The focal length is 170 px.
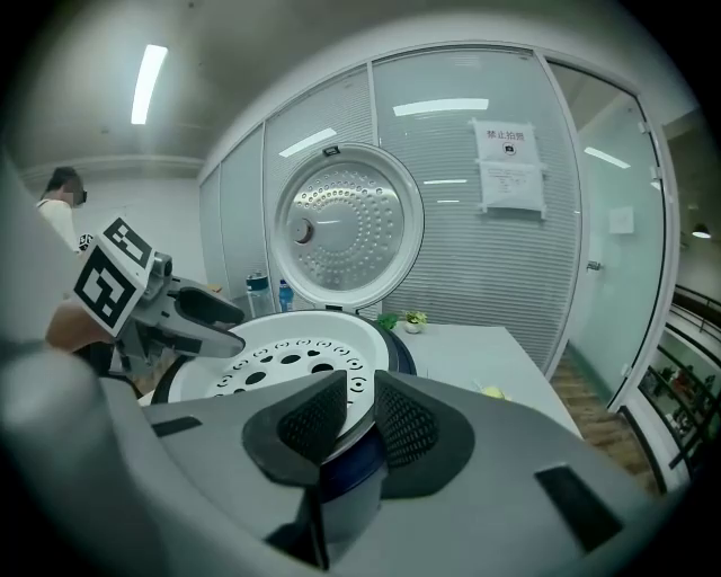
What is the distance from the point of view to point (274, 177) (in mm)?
1204

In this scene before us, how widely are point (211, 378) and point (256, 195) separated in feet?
5.71

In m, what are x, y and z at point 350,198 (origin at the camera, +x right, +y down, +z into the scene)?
(-0.014, -0.136, 0.248)

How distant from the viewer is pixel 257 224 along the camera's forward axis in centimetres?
142.6

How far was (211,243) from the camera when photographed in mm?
2080

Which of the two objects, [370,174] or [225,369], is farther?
[370,174]

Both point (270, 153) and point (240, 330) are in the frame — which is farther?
point (270, 153)

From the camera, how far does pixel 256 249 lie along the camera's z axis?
4.968 feet

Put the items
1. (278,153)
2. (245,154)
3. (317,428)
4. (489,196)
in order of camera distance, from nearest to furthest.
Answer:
(317,428)
(489,196)
(278,153)
(245,154)

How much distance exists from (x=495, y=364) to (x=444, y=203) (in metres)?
0.73

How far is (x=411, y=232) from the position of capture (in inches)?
8.71

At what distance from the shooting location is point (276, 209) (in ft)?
0.93

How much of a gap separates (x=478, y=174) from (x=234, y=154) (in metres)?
2.40

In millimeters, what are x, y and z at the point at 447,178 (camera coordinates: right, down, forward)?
(429, -527, 700)

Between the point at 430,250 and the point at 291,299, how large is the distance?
714 millimetres

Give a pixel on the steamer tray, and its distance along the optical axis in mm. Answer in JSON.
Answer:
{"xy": [287, 349], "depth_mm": 213}

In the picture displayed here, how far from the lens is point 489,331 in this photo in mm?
539

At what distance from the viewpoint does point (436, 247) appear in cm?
81.4
